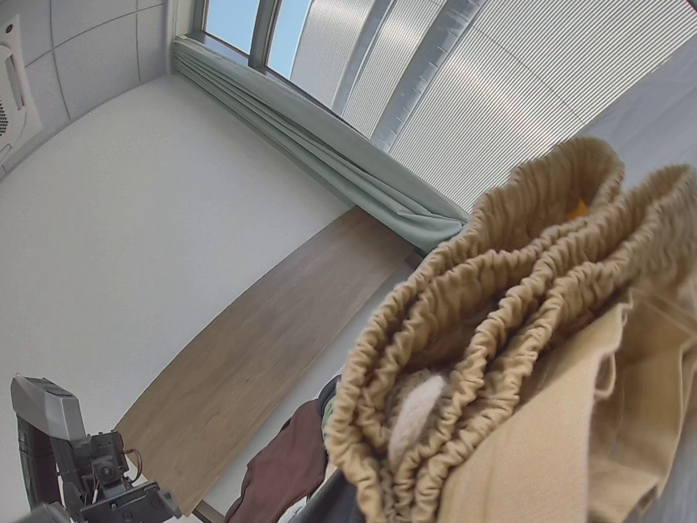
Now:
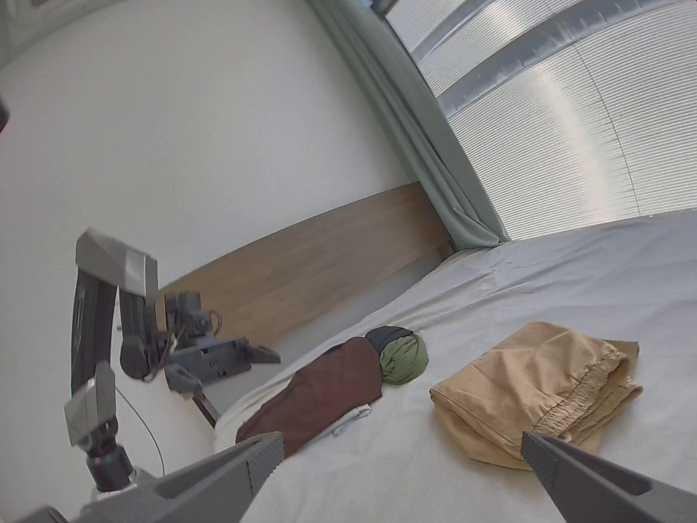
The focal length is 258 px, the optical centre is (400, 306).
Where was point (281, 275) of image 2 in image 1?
[238, 356]
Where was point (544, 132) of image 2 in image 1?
[450, 88]
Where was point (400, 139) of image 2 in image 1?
[319, 171]
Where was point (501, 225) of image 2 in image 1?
[457, 208]
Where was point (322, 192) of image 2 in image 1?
[258, 256]
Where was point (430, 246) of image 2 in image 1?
[395, 262]
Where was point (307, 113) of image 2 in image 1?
[222, 186]
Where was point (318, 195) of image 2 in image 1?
[254, 260]
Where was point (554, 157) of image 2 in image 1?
[474, 108]
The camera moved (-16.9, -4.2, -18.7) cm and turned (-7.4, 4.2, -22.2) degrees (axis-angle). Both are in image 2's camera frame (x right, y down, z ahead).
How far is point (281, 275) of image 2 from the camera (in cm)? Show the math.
Match in image 1: (238, 356)
Lens distortion: too large to triangulate
Estimated depth ≈ 96.2 cm
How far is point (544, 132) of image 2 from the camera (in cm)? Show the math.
Match in image 1: (450, 88)
Lens distortion: too large to triangulate
Estimated depth ≈ 89.4 cm
